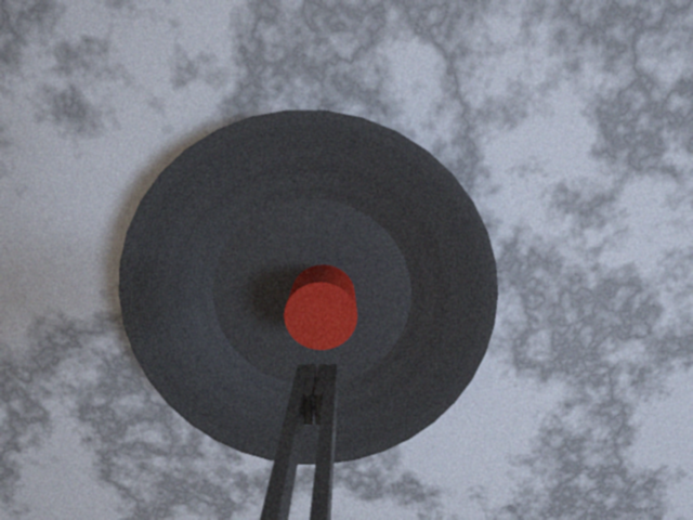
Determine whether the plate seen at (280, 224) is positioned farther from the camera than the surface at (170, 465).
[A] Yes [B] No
B
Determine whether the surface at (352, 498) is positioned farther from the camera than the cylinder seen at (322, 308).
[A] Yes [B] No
A
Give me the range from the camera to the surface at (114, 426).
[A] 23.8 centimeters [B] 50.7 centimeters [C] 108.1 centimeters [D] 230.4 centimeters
A
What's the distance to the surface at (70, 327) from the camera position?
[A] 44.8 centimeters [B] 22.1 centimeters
B
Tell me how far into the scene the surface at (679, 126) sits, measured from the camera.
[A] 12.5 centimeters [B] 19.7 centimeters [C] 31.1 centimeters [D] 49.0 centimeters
B
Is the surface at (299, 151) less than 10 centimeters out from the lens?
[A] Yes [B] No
B
